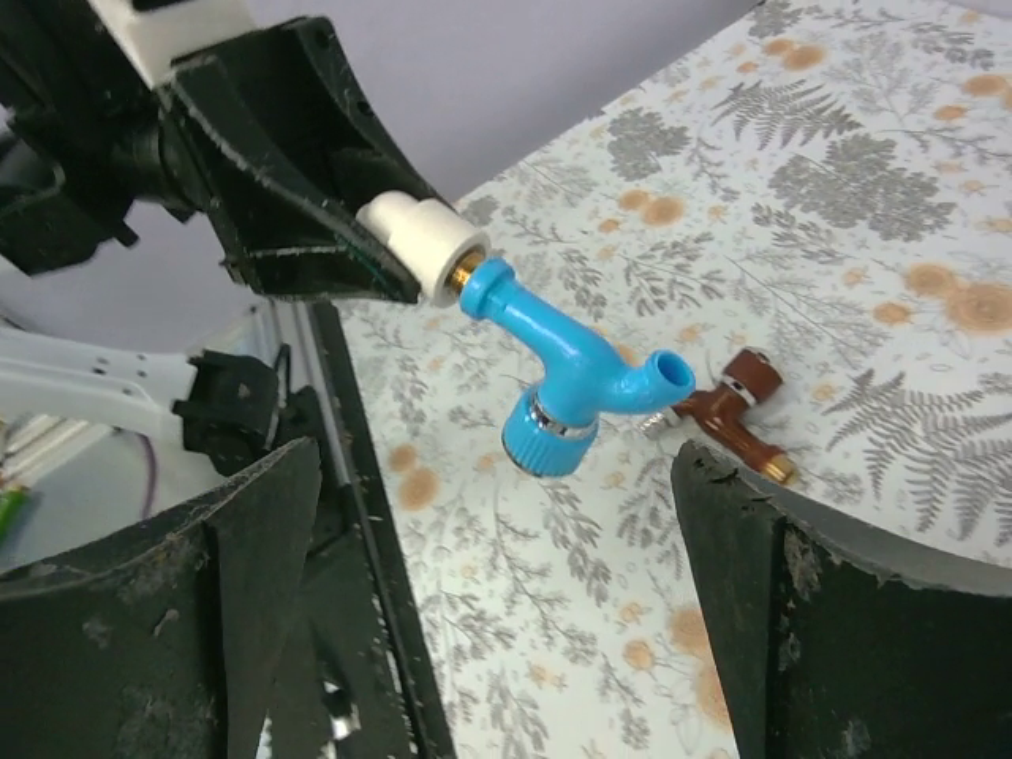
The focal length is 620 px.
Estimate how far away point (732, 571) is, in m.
0.112
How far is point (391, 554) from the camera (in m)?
0.525
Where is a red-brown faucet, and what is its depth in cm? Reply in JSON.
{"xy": [736, 415], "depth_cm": 44.0}
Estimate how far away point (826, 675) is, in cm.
8.1
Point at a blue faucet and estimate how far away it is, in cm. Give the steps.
Location: (562, 380)
Edges: (511, 460), (584, 326)
Size in pixels = √((584 - 511)² + (460 - 326)²) = 153 px
Real size ≈ 6.6 cm
Depth = focal length × real size / size in pixels = 620 × 6.6 / 153 = 26.7 cm
